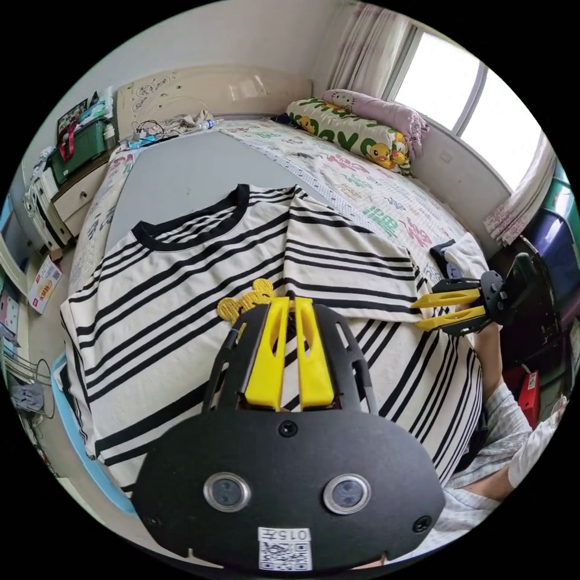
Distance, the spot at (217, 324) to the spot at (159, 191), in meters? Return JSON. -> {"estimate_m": 0.54}
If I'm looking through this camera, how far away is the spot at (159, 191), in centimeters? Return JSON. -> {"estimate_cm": 40}
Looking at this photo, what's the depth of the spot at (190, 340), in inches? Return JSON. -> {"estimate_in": 9}
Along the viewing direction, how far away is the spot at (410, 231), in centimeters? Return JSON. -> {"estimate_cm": 58}
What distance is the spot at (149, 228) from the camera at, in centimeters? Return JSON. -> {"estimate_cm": 31}
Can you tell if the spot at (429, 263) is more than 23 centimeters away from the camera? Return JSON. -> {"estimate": true}
